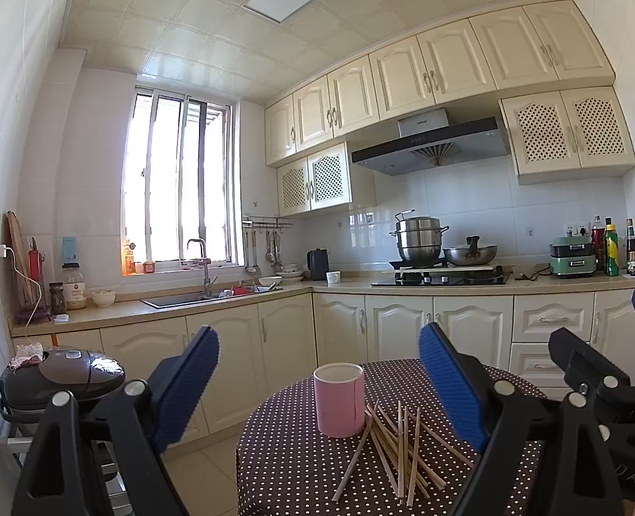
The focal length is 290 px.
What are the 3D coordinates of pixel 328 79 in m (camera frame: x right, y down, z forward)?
(0.079, -1.247, 1.745)

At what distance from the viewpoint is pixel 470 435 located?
6.6cm

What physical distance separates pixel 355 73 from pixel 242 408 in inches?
82.83

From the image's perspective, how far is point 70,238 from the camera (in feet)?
3.626

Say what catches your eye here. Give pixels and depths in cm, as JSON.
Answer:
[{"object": "round table", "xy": [297, 491], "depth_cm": 27.2}]

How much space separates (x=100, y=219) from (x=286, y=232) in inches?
56.83

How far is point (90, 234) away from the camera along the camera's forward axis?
1.242 metres

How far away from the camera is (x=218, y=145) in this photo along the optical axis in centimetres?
208.8

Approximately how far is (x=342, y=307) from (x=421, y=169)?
1.040 meters

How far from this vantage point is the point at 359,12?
115.2 cm

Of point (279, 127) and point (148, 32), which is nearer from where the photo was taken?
point (148, 32)

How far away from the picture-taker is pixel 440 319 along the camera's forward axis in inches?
49.19

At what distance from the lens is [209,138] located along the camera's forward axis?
6.641ft

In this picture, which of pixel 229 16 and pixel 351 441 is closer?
pixel 351 441

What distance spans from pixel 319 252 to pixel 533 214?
1.477m

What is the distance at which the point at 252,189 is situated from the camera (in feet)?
7.054

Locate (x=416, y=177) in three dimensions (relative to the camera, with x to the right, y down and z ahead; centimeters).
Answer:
(66.6, -53.9, 182.3)

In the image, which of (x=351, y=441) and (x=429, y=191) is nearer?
(x=351, y=441)
